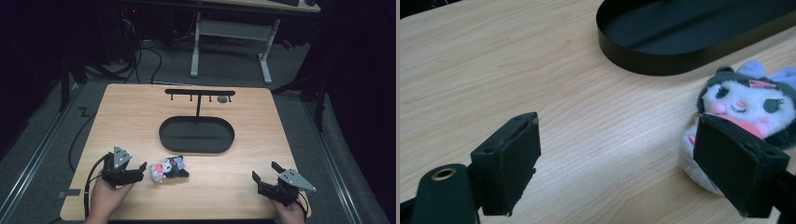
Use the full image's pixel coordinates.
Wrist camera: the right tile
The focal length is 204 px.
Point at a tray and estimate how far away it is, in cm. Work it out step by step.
Location: (689, 37)
Endpoints: (599, 37), (766, 37)
Span in pixels = 766 - 599 = 167 px
True span ~ 19.6 cm
Distance = focal length * true span / span in pixels = 204 * 19.6 / 167 = 23.9 cm
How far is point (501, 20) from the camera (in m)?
0.336
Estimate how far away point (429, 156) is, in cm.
20.0
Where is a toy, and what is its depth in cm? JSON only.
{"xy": [746, 105], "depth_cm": 13.9}
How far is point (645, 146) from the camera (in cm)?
18.2
